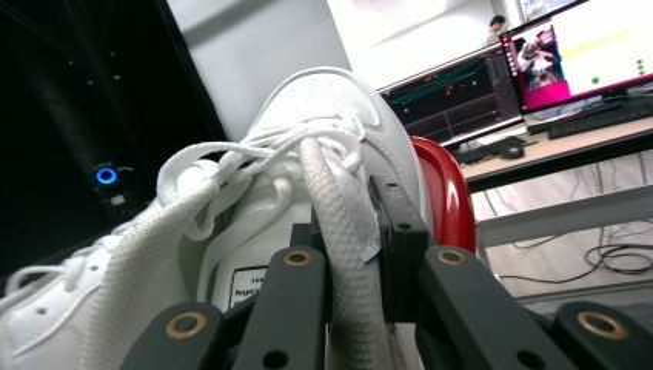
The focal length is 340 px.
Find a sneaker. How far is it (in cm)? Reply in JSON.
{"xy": [46, 307], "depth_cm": 16.2}
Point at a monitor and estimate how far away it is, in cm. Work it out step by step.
Position in the image: (455, 104)
Edge pixels: (439, 66), (467, 139)
Size in pixels = √((467 - 439)² + (139 - 66)²) = 78 px
Real size ≈ 35.1 cm
Depth = focal length · real size / size in pixels = 340 · 35.1 / 78 = 153.0 cm
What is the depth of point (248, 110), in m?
1.75
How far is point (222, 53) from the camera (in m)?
1.70
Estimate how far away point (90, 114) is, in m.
1.30
